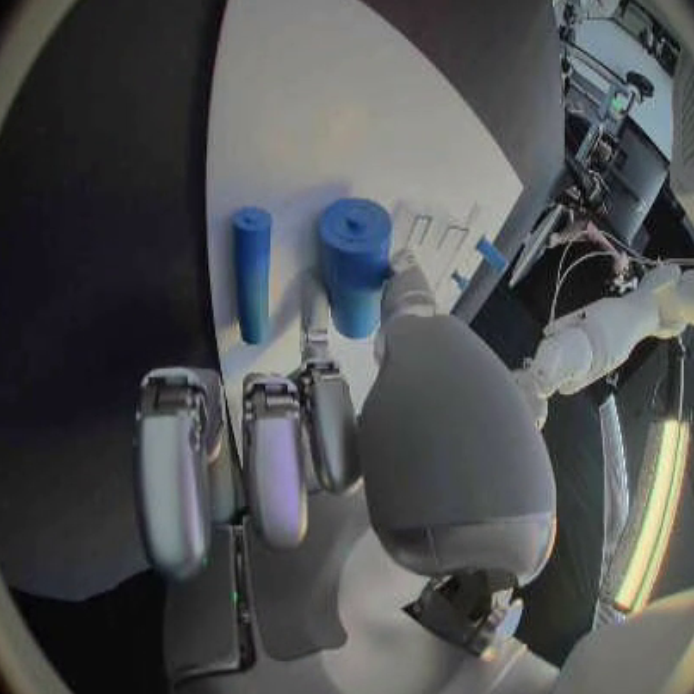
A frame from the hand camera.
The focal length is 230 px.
<question>depth of the point at (186, 260)
Report lengths in centimetres.</question>
<answer>7.9cm</answer>
<question>What is the distance between the camera and the point at (429, 250) (centimetres)?</question>
<answer>15.9cm</answer>
<question>Please tell me the depth of the point at (352, 142) as seen from the camera. Report lengths in centimetres.</question>
<answer>8.9cm</answer>
